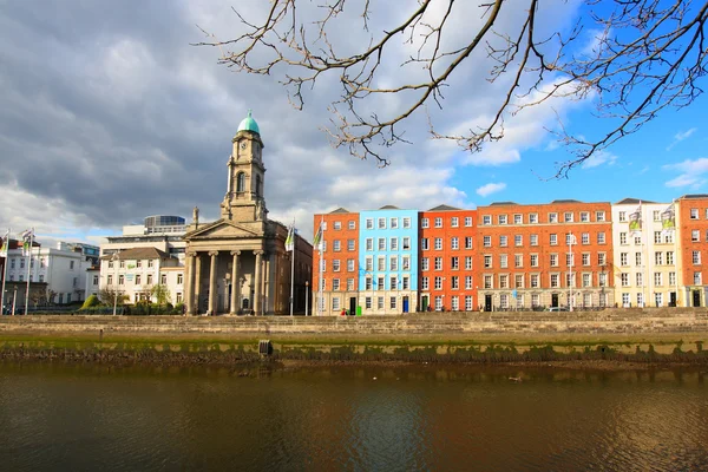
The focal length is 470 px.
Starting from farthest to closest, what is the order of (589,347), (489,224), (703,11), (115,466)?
(489,224)
(589,347)
(115,466)
(703,11)

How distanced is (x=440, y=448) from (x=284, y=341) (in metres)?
25.4

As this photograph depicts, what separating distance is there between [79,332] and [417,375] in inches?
1359

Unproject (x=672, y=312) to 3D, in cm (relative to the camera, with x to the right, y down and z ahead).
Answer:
(2669, 639, 3978)

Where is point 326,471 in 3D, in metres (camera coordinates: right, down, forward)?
(-0.89, 7.60, 15.30)

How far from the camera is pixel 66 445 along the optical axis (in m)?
17.7

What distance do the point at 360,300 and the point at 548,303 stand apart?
2229 cm

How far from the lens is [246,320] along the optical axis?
4512 cm

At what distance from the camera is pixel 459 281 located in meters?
58.3

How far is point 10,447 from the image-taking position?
1750cm

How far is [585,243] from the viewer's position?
5547cm

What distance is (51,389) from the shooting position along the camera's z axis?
2728 centimetres

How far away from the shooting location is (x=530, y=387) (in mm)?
27406

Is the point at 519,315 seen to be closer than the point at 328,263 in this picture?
Yes

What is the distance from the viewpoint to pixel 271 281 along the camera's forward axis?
216 feet

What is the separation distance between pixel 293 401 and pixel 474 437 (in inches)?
382

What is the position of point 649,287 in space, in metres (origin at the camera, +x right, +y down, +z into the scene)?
(33.79, 5.87, 54.19)

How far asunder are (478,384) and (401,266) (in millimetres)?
31543

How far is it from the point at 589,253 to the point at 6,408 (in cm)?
5519

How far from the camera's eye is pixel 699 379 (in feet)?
98.2

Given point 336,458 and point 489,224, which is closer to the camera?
point 336,458

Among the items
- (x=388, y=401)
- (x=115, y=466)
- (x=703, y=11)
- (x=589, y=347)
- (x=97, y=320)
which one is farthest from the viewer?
(x=97, y=320)
